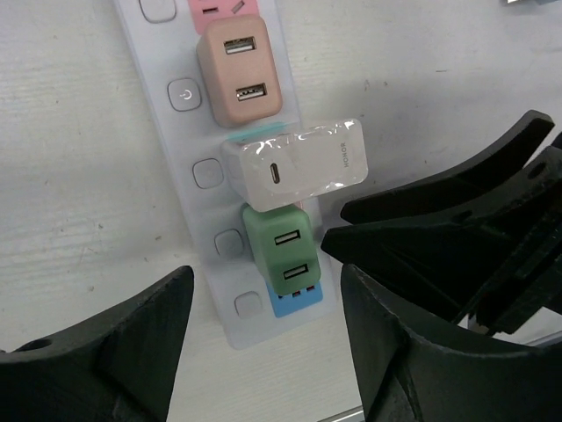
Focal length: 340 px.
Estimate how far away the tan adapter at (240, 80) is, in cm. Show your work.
Physical size ≈ 4.2 cm
Opposite edges: (226, 19), (250, 121)
Size in pixels = sqrt((250 - 226)^2 + (121 - 19)^2) = 105 px
Depth = focal length * physical size / size in pixels = 340 * 4.2 / 105 = 13.6 cm
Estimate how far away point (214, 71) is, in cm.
14.4
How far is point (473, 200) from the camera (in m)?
0.154
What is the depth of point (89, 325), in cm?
8.5
